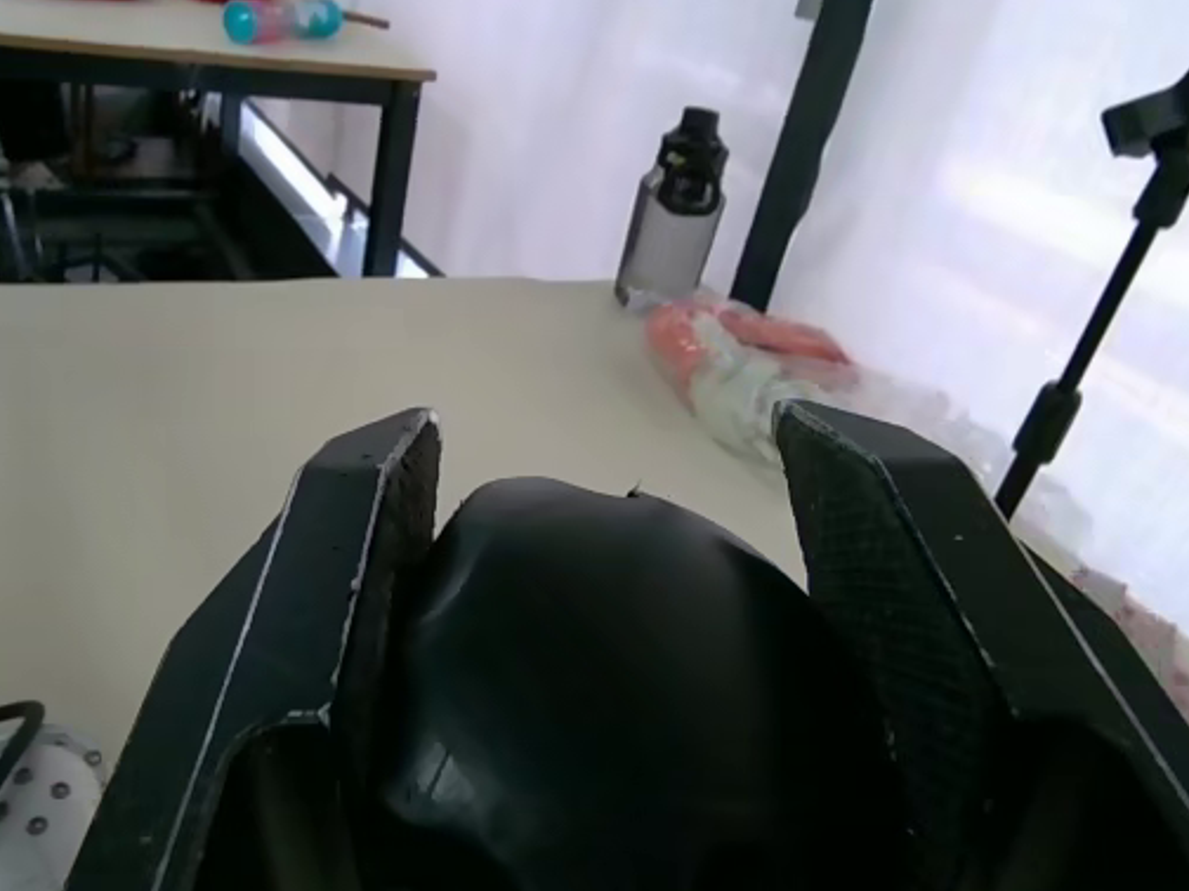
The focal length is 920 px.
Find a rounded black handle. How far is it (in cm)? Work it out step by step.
Pixel: (623, 668)
Edge pixels: (383, 714), (871, 714)
Apparent size = 871 - 383 = 488 px
Real size ≈ 3.8 cm
Depth = focal length * real size / apparent size = 920 * 3.8 / 488 = 7.2 cm
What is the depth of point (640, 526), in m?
0.082
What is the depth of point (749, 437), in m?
0.690
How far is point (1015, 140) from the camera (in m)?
0.839
